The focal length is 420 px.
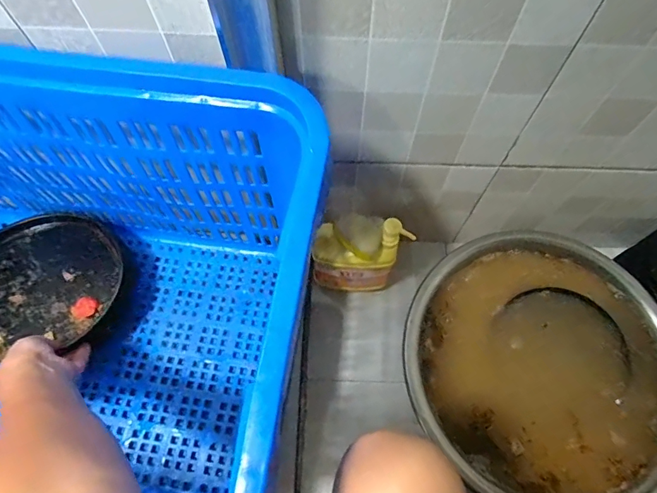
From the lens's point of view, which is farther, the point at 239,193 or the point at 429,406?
the point at 429,406

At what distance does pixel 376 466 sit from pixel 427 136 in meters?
0.435

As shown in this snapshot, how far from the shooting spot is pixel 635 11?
41.5 cm

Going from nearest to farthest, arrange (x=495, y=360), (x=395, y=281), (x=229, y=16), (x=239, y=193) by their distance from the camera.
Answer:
(x=229, y=16) → (x=239, y=193) → (x=495, y=360) → (x=395, y=281)

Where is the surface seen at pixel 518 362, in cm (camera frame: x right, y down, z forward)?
(32.8, 20.0, 70.5)

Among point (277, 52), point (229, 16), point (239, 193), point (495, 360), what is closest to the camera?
point (229, 16)

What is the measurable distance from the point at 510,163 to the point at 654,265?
502 millimetres

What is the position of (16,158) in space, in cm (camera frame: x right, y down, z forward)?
(-41.8, -11.8, 57.2)

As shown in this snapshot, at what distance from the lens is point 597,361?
27.43 inches

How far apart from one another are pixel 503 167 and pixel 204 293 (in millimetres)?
520

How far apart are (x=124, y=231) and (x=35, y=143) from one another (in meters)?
0.204

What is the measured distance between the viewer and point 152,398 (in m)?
0.612

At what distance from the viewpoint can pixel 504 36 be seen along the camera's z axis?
0.439 metres

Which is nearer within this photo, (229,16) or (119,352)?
(229,16)

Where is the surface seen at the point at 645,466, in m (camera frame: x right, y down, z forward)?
(0.498, 0.343, 0.633)

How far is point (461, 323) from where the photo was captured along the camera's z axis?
2.382 feet

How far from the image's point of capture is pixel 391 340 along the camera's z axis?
0.811 meters

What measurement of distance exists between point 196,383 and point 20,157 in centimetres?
38.7

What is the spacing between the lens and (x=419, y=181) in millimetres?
691

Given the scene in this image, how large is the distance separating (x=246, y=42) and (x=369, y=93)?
0.525 ft

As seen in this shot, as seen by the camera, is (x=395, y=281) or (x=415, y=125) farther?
(x=395, y=281)

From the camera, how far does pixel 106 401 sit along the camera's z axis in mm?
605

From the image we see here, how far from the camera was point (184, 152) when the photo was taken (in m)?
0.488
